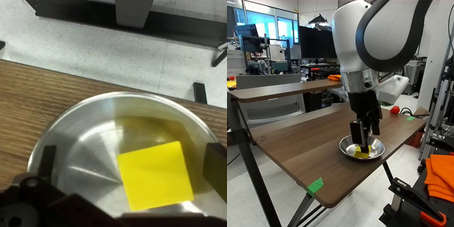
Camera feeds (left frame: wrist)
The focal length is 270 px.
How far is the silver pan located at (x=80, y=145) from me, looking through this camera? approximately 200 millimetres
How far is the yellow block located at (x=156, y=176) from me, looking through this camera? approximately 174 millimetres
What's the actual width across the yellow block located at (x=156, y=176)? approximately 41 millimetres
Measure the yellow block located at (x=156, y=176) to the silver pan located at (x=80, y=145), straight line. approximately 58 millimetres
